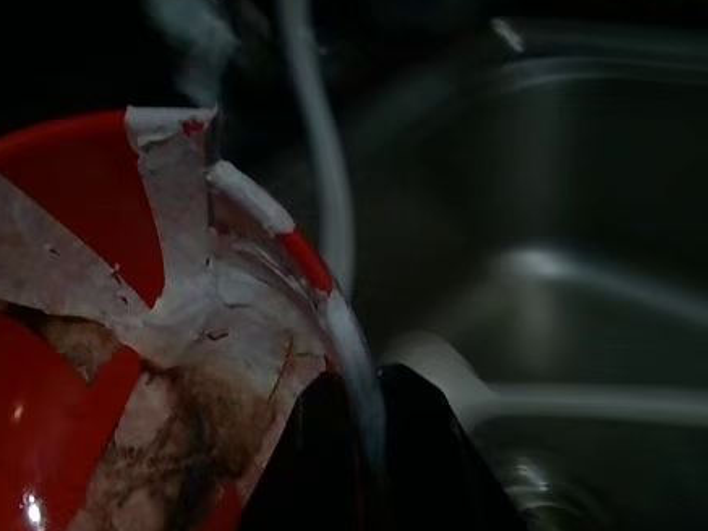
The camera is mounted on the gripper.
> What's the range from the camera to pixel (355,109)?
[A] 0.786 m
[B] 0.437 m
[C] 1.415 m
[B] 0.437 m
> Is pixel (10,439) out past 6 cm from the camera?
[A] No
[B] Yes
[B] Yes
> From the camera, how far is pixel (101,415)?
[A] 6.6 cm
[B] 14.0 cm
[B] 14.0 cm
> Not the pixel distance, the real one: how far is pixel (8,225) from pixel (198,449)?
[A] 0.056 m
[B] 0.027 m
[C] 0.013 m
[A] 0.056 m
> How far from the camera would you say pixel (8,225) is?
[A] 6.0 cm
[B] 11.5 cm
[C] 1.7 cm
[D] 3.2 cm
[B] 11.5 cm
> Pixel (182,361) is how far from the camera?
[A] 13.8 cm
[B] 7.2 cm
[A] 13.8 cm
